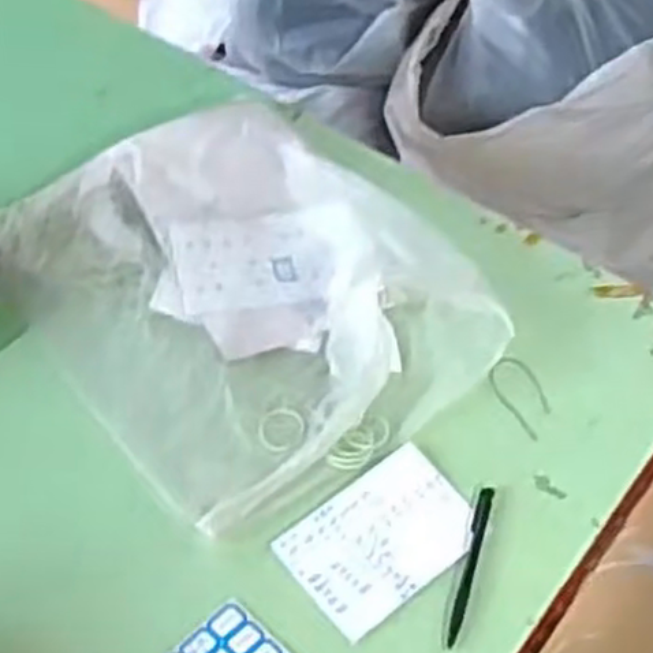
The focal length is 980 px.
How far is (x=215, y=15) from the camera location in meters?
2.109

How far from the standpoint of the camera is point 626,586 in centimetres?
158.8

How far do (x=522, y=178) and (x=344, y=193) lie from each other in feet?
2.182

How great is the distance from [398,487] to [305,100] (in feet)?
3.901

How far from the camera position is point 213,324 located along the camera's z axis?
927 millimetres

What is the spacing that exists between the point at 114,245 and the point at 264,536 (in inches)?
13.31

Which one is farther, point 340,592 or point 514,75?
point 514,75

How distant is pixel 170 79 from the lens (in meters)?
1.245

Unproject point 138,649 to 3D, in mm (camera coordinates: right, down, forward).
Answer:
(-143, 246, 744)

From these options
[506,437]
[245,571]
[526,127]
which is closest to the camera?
[245,571]

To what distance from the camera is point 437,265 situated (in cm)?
93.1

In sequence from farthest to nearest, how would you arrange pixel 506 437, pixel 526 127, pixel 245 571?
pixel 526 127
pixel 506 437
pixel 245 571

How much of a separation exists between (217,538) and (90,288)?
11.55 inches

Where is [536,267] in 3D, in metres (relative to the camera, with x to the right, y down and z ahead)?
(0.208, -0.060, 1.001)

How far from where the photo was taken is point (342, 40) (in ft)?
5.761

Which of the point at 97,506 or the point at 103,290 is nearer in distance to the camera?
the point at 97,506

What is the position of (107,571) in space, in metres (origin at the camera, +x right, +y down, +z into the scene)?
(-0.175, 0.196, 0.775)

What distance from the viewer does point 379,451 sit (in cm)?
86.2

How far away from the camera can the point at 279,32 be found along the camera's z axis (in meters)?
1.784

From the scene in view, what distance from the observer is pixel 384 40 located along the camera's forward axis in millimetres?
1721

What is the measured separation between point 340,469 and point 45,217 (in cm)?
40.1

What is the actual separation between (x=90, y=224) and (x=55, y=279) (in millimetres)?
69

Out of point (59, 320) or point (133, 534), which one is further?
point (59, 320)
